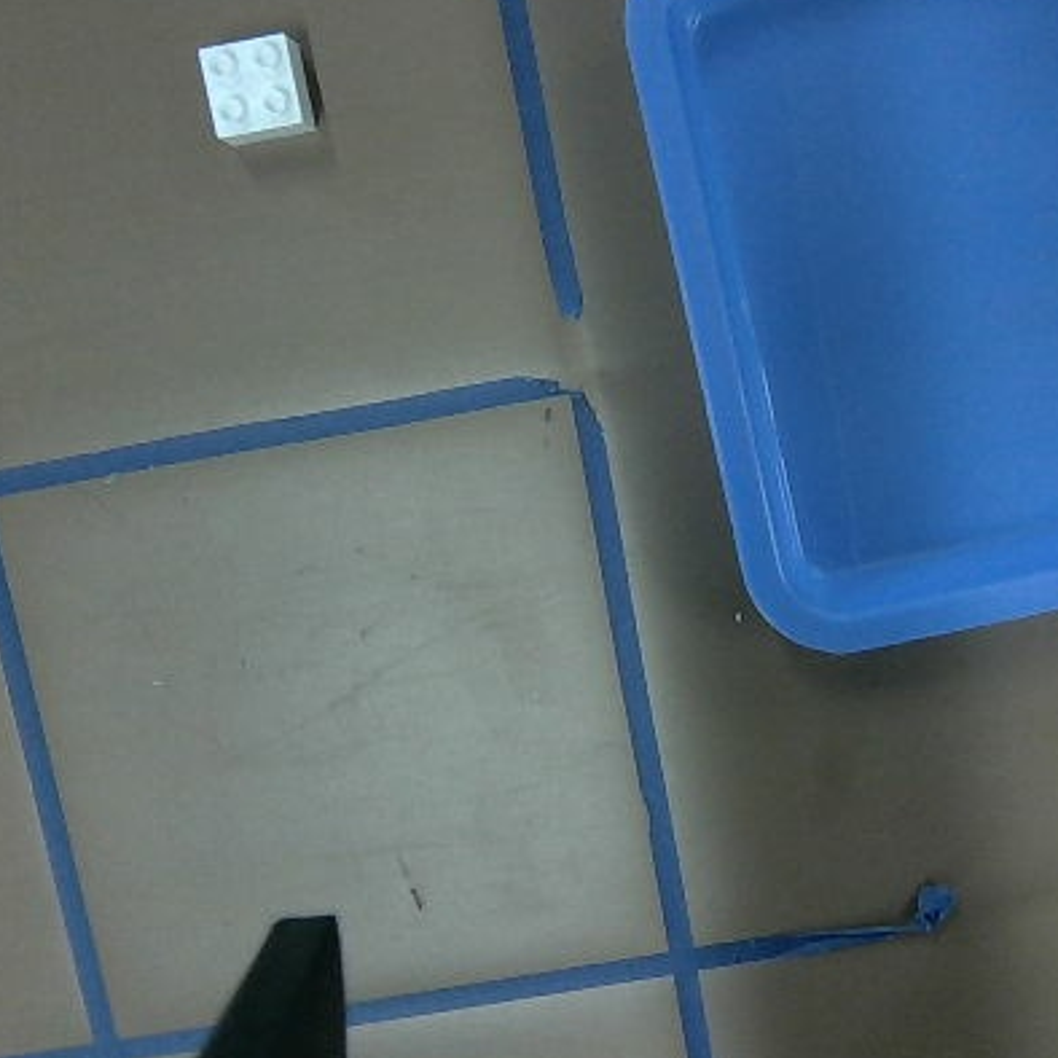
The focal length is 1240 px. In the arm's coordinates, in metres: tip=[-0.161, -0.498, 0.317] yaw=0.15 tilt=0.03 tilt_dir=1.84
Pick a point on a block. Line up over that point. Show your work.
Block: pixel (259, 84)
Spot straight below the gripper: (674, 554)
Offset right in the image ~ -0.145 m
Offset up in the image ~ 0.177 m
Image right, in the arm's axes = (cos(yaw), sin(yaw)) = (cos(0.15), sin(0.15)) = (0.989, 0.149)
Image up, in the arm's axes = (-sin(yaw), cos(yaw)) = (-0.149, 0.989)
Move = offset right * image right + offset up * image up = -0.145 * (0.989, 0.149) + 0.177 * (-0.149, 0.989) = (-0.170, 0.153) m
New position = tip + move = (-0.161, -0.498) + (-0.170, 0.153) = (-0.331, -0.345) m
Distance to move = sqrt((-0.170)**2 + 0.153**2) = 0.229 m
Lined up to begin with (within 0.02 m)? 0.229 >= 0.02, so no
